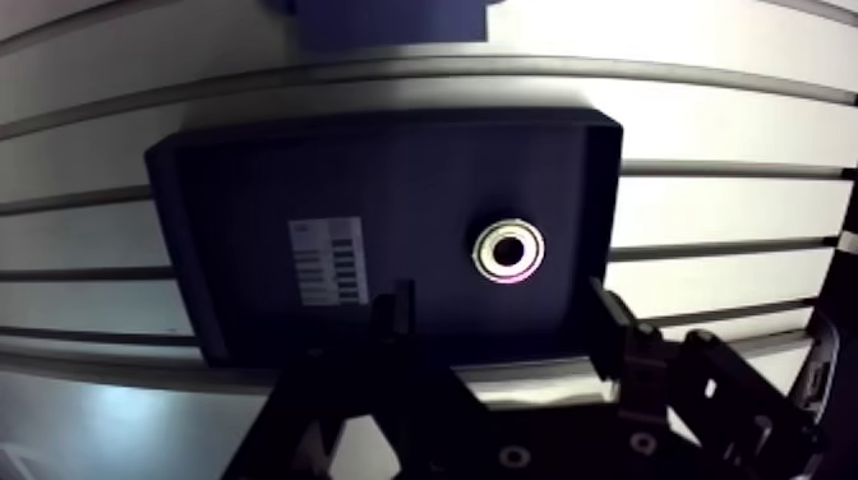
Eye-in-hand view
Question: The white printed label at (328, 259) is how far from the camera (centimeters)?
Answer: About 24.5 centimeters from the camera.

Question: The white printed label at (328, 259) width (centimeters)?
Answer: About 3.6 centimeters, judging by the image.

